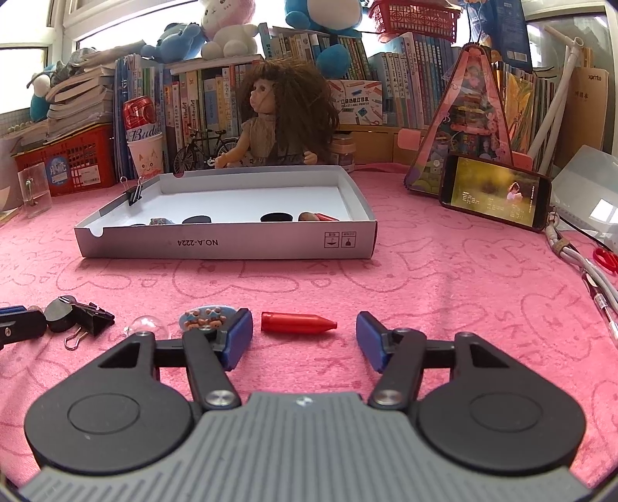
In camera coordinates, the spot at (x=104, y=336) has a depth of 15 centimetres.
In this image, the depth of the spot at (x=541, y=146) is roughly 46 centimetres.
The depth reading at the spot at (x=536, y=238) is 28 centimetres.
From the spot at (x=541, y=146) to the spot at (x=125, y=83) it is 94 centimetres.
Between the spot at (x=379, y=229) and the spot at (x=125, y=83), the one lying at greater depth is the spot at (x=125, y=83).
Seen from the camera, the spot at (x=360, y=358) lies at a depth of 15 centimetres.
